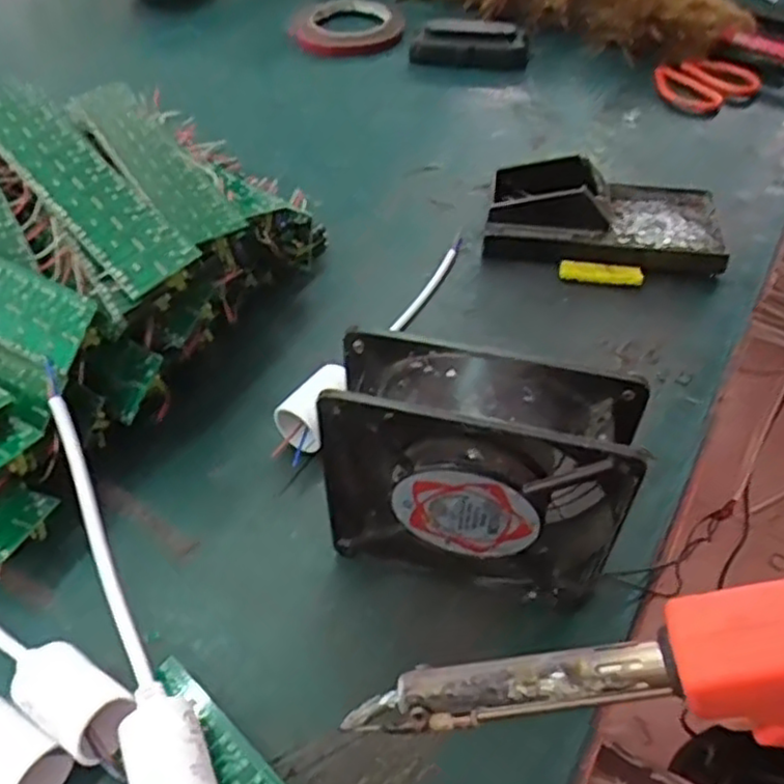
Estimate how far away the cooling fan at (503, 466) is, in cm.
31.5
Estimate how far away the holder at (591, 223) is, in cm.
50.5
